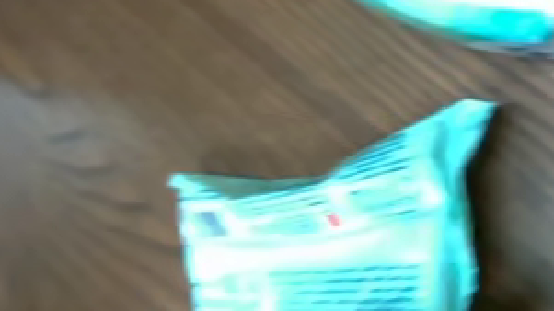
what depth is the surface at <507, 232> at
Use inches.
6.9
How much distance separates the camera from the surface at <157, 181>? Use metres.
0.265
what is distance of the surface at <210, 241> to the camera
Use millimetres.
214
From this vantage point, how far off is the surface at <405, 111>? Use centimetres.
19.5
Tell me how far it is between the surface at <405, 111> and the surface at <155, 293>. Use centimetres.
14.2
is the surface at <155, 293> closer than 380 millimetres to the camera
Yes
